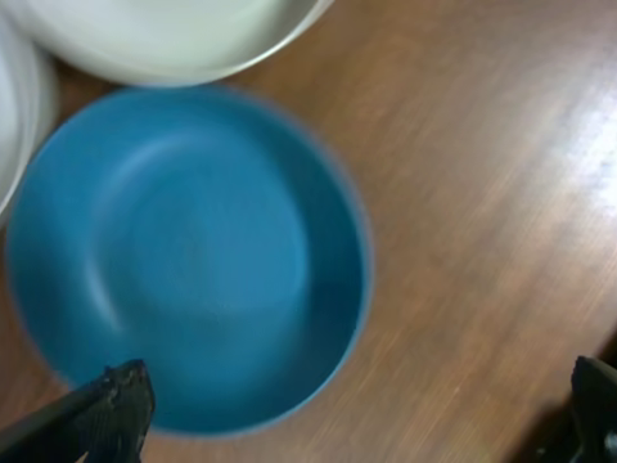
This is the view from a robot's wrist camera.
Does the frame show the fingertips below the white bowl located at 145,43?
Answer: yes
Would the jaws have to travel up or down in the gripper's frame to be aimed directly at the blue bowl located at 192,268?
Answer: down
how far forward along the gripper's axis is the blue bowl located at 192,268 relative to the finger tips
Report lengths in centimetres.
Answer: 17.0 cm
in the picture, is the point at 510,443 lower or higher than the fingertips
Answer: lower
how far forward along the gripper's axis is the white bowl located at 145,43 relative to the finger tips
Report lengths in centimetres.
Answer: 20.9 cm
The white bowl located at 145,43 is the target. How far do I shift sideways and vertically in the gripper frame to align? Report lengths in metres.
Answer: left by 0.130 m, up by 0.070 m
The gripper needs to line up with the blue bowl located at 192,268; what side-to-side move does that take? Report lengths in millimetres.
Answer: left by 108 mm
